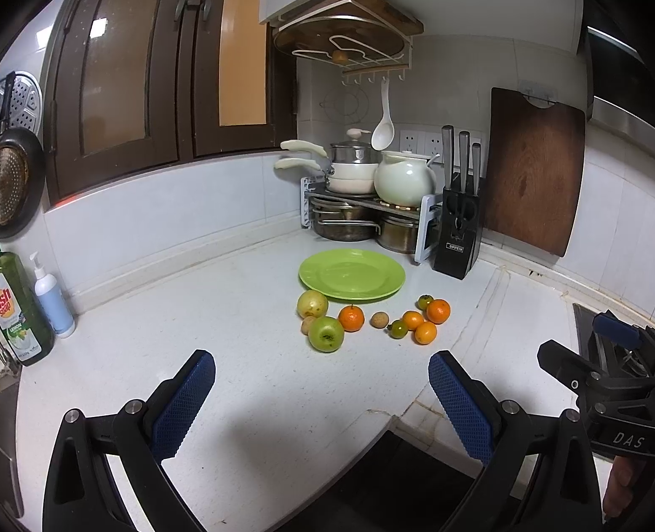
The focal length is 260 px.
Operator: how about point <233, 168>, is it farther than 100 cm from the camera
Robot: no
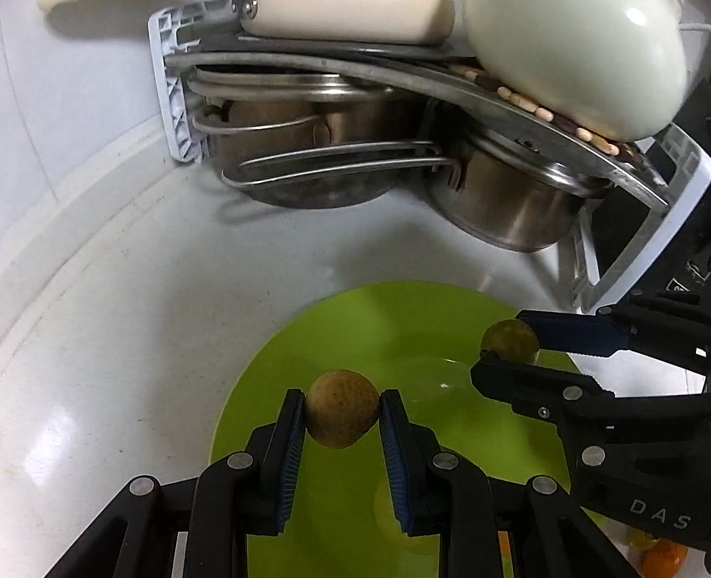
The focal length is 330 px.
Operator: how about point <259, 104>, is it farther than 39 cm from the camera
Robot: no
